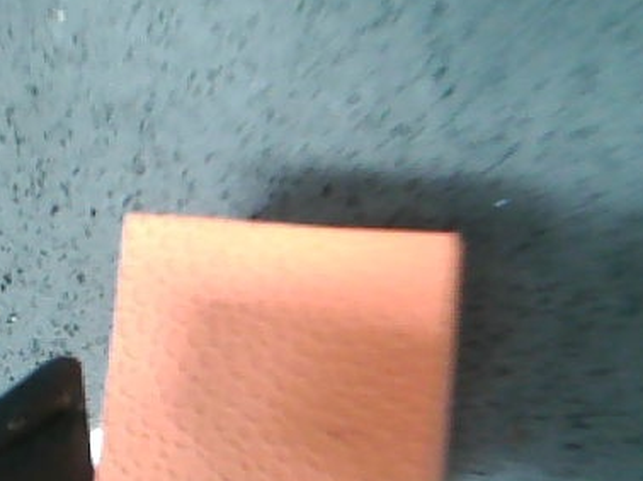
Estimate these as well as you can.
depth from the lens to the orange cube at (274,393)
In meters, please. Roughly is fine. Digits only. 0.15
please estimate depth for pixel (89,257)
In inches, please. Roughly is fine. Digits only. 9
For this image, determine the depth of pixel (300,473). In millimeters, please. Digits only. 145
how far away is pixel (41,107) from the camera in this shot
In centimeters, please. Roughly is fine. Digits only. 22
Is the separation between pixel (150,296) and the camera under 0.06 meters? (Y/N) N
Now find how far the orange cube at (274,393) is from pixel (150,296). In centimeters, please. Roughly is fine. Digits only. 3
